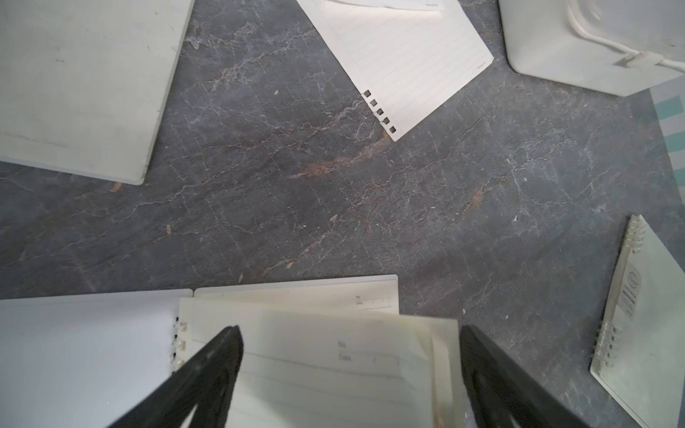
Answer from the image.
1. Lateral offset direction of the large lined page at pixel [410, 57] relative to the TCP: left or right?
right
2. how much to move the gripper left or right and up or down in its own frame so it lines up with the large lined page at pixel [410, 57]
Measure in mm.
right by 65 mm, up by 106 mm
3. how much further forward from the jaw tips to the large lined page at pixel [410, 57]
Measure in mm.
~215 mm
